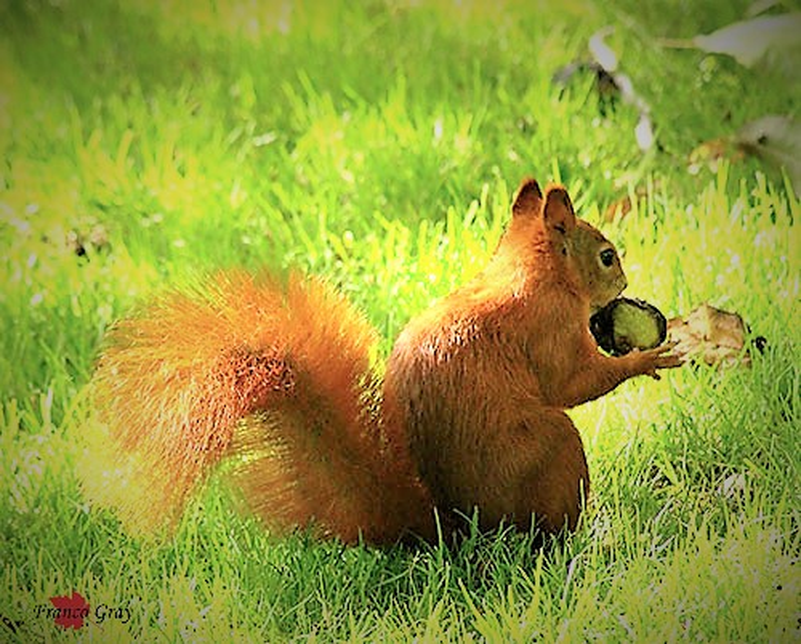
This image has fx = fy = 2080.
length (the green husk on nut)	41 mm
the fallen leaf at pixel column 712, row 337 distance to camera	1127 mm
